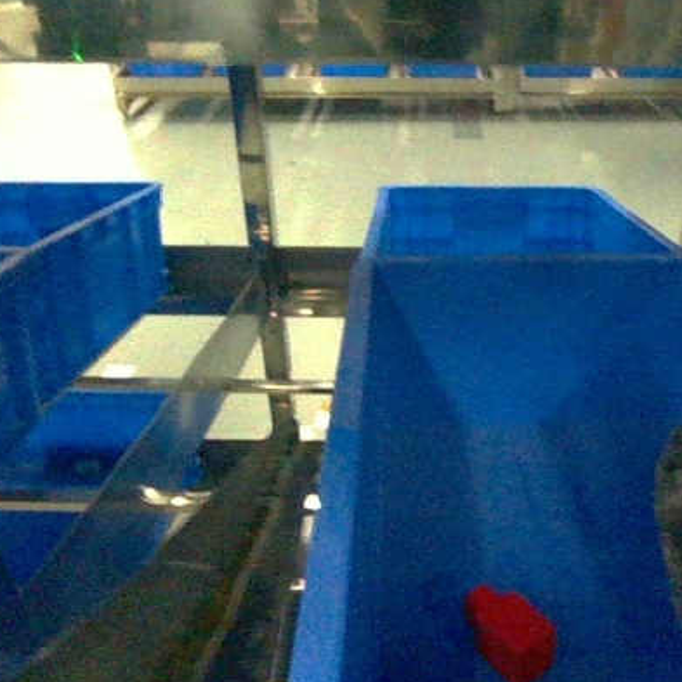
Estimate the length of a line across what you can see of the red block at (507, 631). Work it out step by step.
Actual size ≈ 4.3 cm
Edge pixels: (483, 656), (533, 606)
Size in the image = sqrt((533 - 483)^2 + (656 - 606)^2) = 71 px
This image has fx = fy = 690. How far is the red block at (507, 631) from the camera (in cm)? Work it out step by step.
Depth = focal length * actual size / size in the image = 690 * 4.3 / 71 = 41.8 cm
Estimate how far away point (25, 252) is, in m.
0.63
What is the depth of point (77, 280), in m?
0.77
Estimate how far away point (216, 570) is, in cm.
7.0
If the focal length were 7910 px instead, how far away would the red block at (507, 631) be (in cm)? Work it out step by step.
Depth = focal length * actual size / size in the image = 7910 * 4.3 / 71 = 479.1 cm
